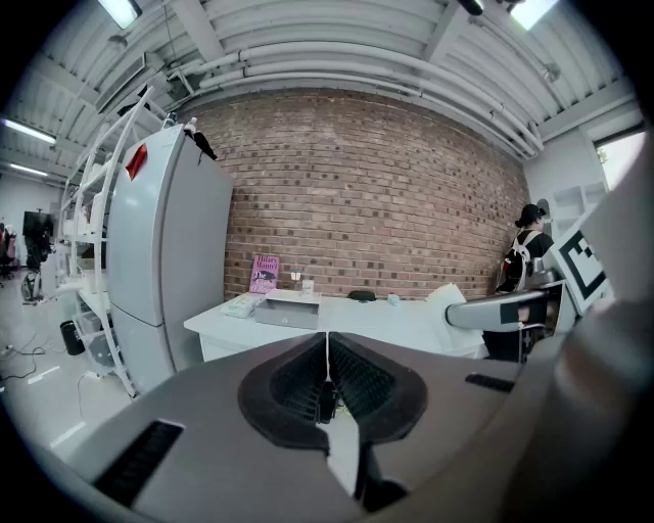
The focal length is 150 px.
[request] Taking 0.3 m as the threshold, is the spot at pixel (395,337) beyond it from the camera?
A. No
B. Yes
[reply] B
[request] Taking 0.5 m as the threshold, is the spot at pixel (354,117) beyond it from the camera?
A. No
B. Yes
[reply] B
[request] Taking 0.03 m as the threshold, is the spot at pixel (368,395) beyond it from the camera?
A. Yes
B. No
[reply] A
[request] Taking 2 m as the threshold, is the spot at pixel (243,153) beyond it from the camera?
A. Yes
B. No
[reply] B
[request] Taking 0.05 m as the threshold, is the spot at pixel (452,328) beyond it from the camera?
A. No
B. Yes
[reply] B
[request] Taking 0.8 m as the threshold, is the spot at pixel (431,199) beyond it from the camera?
A. No
B. Yes
[reply] B
